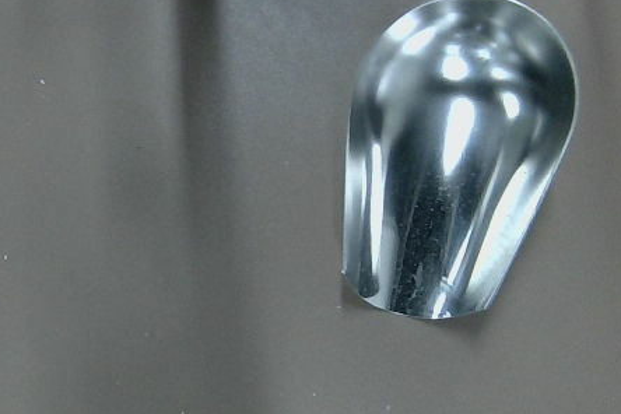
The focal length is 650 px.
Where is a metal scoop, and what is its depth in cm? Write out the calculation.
Pixel: (465, 102)
Edges: (357, 85), (570, 132)
Span in the image = sqrt((570 - 357)**2 + (132 - 85)**2) = 218 px
Actual span ~ 9.6 cm
Depth = focal length * actual span / span in the image = 650 * 9.6 / 218 = 28.6 cm
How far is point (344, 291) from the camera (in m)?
0.32
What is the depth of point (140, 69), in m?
0.34
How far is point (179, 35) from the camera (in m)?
0.34
